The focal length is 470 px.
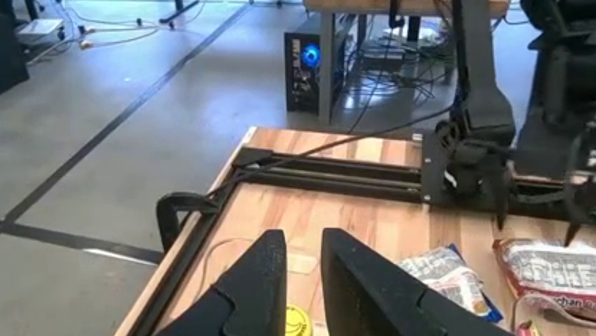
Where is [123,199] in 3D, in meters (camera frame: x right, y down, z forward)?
(-0.838, 0.152, 2.179)

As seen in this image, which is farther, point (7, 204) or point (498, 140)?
point (7, 204)

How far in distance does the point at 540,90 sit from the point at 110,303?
1.61 meters

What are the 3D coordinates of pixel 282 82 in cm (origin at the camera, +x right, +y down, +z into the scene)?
(-10.9, -58.3, 320.9)

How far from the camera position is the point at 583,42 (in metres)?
0.44

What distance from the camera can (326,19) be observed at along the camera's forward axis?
1987 millimetres

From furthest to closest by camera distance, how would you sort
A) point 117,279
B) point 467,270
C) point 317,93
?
1. point 317,93
2. point 117,279
3. point 467,270

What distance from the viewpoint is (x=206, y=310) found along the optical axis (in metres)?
0.07

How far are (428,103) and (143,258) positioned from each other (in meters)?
1.81

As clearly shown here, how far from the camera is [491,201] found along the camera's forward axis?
0.72 meters

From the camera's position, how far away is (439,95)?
2820mm

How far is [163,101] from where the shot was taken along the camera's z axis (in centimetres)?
305.3

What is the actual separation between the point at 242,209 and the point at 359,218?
0.606 ft

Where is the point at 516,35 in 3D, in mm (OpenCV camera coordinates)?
(1697, -1035, 3744)

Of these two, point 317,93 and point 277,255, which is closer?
point 277,255

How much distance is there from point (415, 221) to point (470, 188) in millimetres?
96

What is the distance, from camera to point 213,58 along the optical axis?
3627 millimetres

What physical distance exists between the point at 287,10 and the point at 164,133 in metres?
2.45

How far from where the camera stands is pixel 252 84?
10.528 feet

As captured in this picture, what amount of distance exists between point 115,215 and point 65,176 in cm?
49.8

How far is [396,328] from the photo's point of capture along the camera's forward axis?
6.4 centimetres

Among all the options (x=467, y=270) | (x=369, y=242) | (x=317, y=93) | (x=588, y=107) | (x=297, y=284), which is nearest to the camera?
(x=588, y=107)
